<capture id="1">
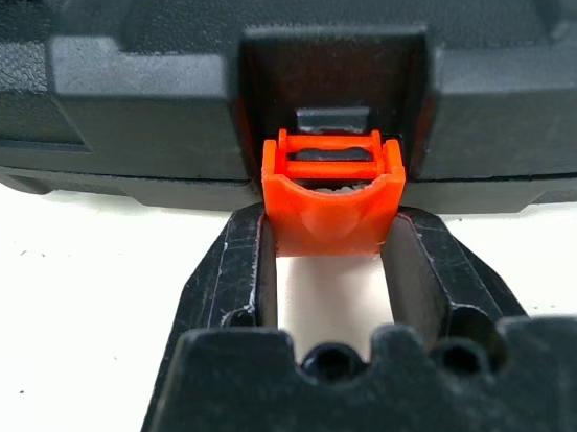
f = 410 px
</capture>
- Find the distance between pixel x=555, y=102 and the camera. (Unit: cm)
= 6.9
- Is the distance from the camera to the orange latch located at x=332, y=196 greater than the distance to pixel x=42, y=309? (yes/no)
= No
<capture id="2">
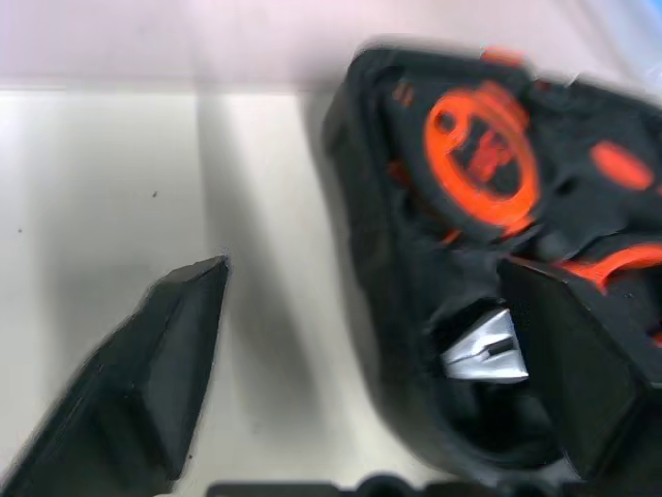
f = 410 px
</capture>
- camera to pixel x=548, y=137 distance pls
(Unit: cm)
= 15.6
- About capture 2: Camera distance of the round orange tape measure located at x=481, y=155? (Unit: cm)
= 13.4
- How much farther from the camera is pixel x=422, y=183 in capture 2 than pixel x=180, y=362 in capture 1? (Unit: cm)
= 6.3
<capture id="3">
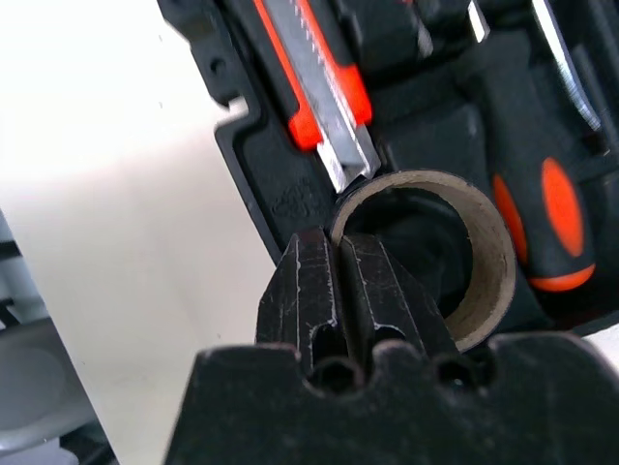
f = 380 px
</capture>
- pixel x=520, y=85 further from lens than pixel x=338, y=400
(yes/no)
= Yes
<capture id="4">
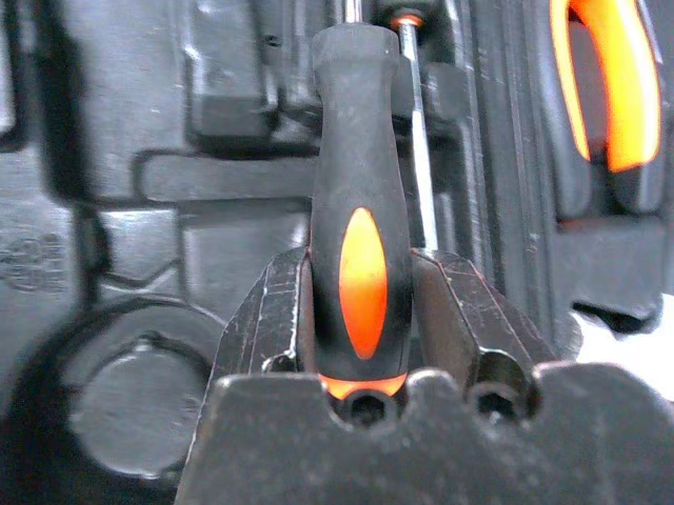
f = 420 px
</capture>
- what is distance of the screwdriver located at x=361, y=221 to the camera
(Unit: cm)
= 8.6
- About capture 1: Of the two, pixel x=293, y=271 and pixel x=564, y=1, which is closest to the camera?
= pixel x=564, y=1
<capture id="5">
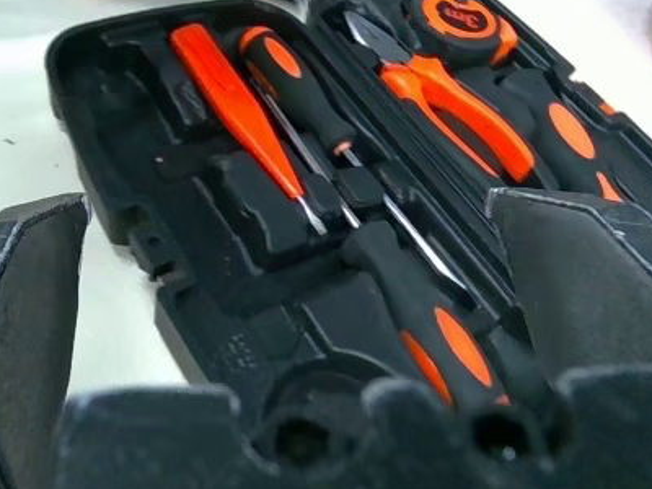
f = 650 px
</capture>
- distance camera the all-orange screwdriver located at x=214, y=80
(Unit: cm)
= 29.9
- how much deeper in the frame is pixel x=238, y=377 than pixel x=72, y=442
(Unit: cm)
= 18.0
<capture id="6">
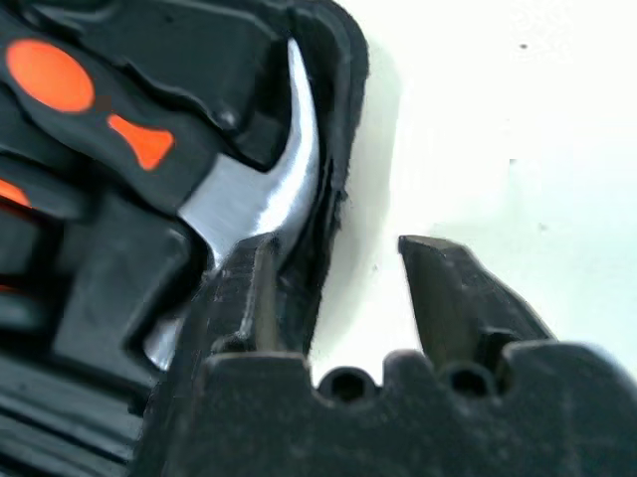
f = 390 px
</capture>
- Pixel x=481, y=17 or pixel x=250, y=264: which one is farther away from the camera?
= pixel x=481, y=17
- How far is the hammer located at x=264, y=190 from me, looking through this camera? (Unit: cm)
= 13.1
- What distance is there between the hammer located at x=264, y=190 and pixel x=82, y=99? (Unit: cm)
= 6.6
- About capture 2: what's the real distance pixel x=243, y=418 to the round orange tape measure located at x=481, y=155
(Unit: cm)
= 10.8
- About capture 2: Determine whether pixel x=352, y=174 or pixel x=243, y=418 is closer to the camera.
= pixel x=243, y=418
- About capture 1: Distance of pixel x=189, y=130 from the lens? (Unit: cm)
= 8.0
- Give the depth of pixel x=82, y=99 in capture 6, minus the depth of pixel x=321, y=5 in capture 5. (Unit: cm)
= -22.8
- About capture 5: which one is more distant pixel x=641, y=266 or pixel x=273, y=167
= pixel x=273, y=167
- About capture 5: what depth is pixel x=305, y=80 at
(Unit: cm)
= 31.9
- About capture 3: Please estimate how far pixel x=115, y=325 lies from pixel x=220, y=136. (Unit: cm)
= 8.9
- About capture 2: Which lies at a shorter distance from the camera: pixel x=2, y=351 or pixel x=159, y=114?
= pixel x=2, y=351
